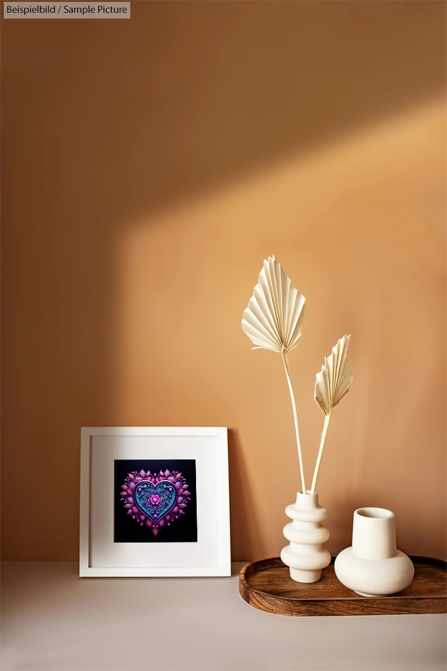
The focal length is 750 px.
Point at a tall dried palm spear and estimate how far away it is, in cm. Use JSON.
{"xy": [276, 323], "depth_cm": 122.9}
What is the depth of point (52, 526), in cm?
134.8
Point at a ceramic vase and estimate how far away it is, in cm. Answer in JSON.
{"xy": [306, 539], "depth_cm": 121.1}
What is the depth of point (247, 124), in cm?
134.9
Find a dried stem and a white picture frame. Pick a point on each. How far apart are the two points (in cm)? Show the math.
Dried stem: at (295, 415), depth ≈ 125.0 cm
White picture frame: at (106, 501), depth ≈ 132.0 cm
Offset in the image plane ≈ 36.4 cm
Depth offset = 132.0 - 125.0 = 7.0 cm
Straight-line distance = sqrt(offset in the image plane^2 + depth offset^2) = sqrt(36.4^2 + 7.0^2) = 37.1 cm
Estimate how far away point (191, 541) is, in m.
1.305
